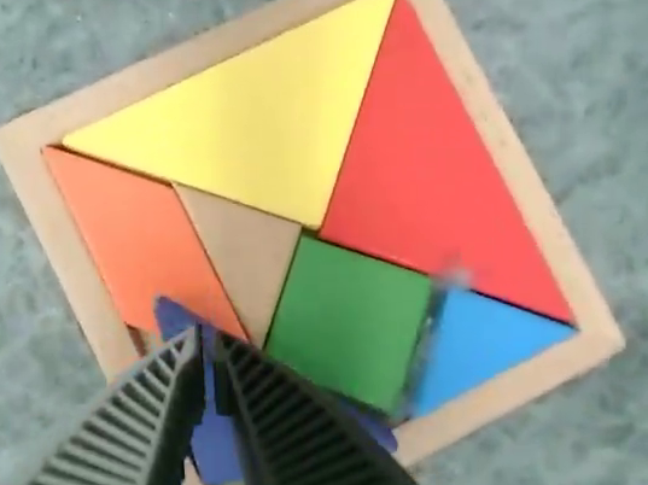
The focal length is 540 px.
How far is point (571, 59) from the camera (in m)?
0.153
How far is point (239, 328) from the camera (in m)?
0.135
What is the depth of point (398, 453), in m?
0.137
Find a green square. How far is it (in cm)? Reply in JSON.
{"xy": [351, 319], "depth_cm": 13.5}
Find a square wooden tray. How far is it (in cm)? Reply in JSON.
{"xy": [27, 147], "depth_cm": 13.8}
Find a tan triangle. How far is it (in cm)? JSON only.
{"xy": [244, 256], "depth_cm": 13.6}
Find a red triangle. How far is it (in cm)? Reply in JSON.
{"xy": [432, 197], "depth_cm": 13.8}
